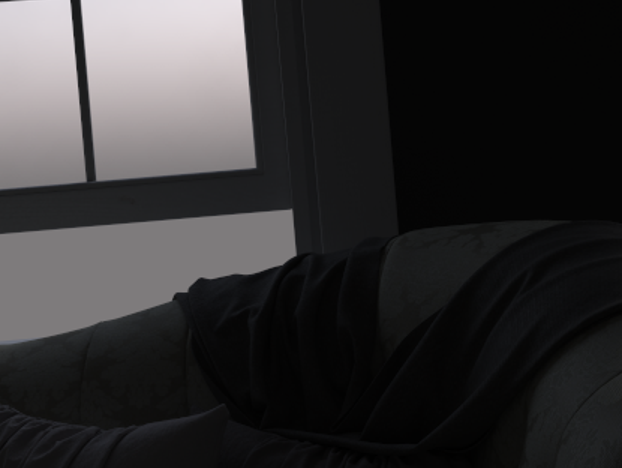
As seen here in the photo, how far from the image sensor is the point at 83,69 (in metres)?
3.15

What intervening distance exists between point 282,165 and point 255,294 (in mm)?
632

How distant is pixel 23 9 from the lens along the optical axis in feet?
10.3

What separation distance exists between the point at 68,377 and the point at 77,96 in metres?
0.84

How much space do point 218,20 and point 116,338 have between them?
90 centimetres

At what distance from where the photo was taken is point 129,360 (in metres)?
2.56

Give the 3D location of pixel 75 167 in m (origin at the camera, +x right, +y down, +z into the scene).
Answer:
(-0.55, -0.16, 3.16)

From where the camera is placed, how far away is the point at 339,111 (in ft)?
10.0

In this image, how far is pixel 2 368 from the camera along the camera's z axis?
2622 millimetres

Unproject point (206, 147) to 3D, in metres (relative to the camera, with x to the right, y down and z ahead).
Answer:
(-0.25, -0.21, 3.17)

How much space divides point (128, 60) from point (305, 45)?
43 centimetres

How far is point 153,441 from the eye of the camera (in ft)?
7.18

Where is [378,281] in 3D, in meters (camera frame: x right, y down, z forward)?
(0.12, 0.09, 2.45)

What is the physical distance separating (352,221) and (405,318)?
76 centimetres

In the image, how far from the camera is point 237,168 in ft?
10.4

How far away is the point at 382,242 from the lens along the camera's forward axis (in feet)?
8.37

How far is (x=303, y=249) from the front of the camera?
310cm

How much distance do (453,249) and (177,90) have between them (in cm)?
105
